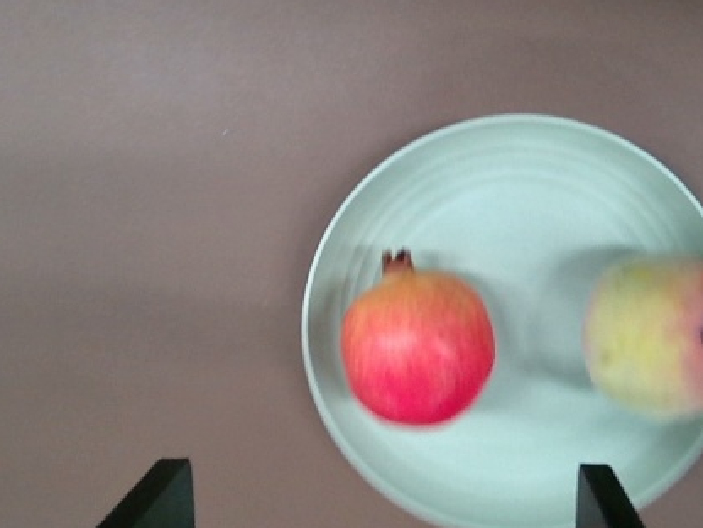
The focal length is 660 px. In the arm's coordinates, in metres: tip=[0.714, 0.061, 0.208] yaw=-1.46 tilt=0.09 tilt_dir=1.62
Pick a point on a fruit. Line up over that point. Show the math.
Fruit: at (416, 342)
Spot straight below the gripper: (433, 334)
Offset right in the picture ≈ -0.009 m
Offset up in the picture ≈ -0.004 m
Picture right, in the arm's axes = (cos(yaw), sin(yaw)) = (cos(-1.46), sin(-1.46)) = (0.111, -0.994)
Picture up, in the arm's axes = (-sin(yaw), cos(yaw)) = (0.994, 0.111)
Move = offset right · picture right + offset up · picture up = -0.009 · (0.111, -0.994) + (-0.004) · (0.994, 0.111) = (-0.005, 0.009) m
Target = tip + move = (0.714, 0.061) + (-0.005, 0.009) = (0.709, 0.070) m
Distance to move = √((-0.005)² + 0.009²) = 0.010 m
Lined up already (within 0.02 m)? 0.010 < 0.02, so yes
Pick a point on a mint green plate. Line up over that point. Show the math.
Mint green plate: at (521, 203)
Spot straight below the gripper: (433, 334)
Offset right in the picture ≈ 0.044 m
Offset up in the picture ≈ 0.057 m
Picture right, in the arm's axes = (cos(yaw), sin(yaw)) = (cos(-1.46), sin(-1.46)) = (0.111, -0.994)
Picture up, in the arm's axes = (-sin(yaw), cos(yaw)) = (0.994, 0.111)
Move = offset right · picture right + offset up · picture up = 0.044 · (0.111, -0.994) + 0.057 · (0.994, 0.111) = (0.062, -0.037) m
Target = tip + move = (0.714, 0.061) + (0.062, -0.037) = (0.776, 0.024) m
Distance to move = √(0.062² + (-0.037)²) = 0.072 m
Lined up already (within 0.02 m)? 0.072 ≥ 0.02, so no
